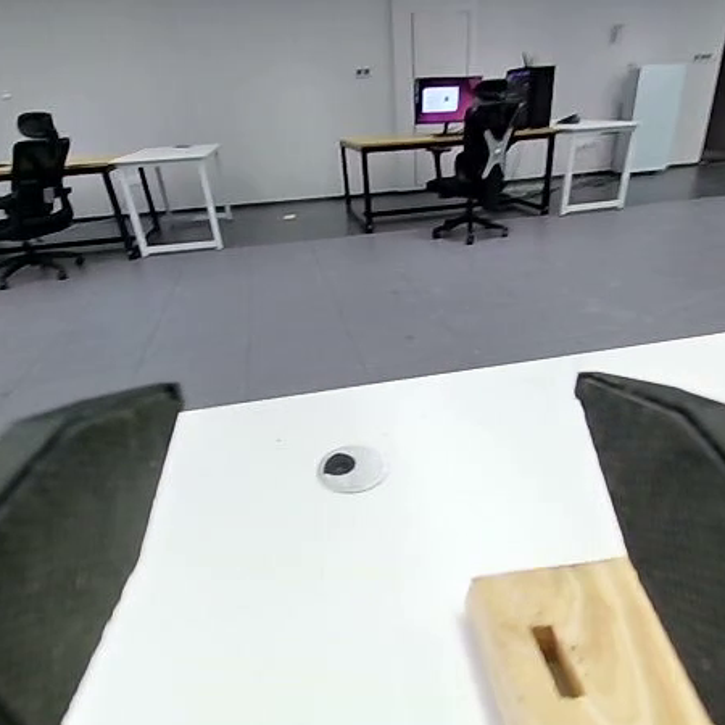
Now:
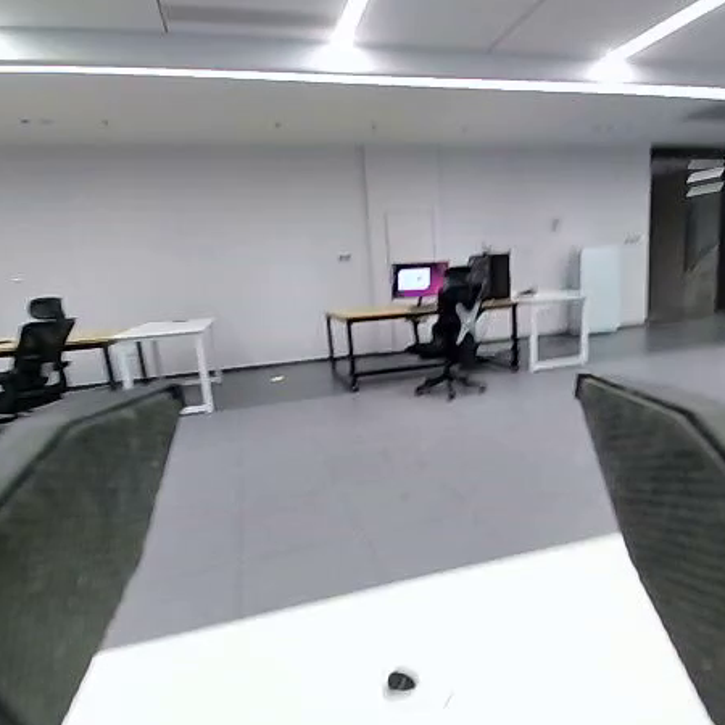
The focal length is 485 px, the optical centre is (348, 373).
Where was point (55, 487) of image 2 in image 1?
on the gripper
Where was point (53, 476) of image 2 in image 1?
on the gripper
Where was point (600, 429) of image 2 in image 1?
on the gripper
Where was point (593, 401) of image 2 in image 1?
on the gripper
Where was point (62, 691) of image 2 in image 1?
on the gripper
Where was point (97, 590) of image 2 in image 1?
on the gripper
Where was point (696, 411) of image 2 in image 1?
on the gripper
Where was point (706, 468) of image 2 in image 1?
on the gripper
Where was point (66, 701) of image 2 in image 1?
on the gripper
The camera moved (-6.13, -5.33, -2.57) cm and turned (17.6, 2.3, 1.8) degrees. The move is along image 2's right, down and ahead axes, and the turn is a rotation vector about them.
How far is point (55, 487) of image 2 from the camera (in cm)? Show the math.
In image 1: it moves with the camera, so can't triangulate
Estimated depth ≈ 6.3 cm
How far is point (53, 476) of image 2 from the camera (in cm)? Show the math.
In image 1: it moves with the camera, so can't triangulate
Estimated depth ≈ 6.2 cm
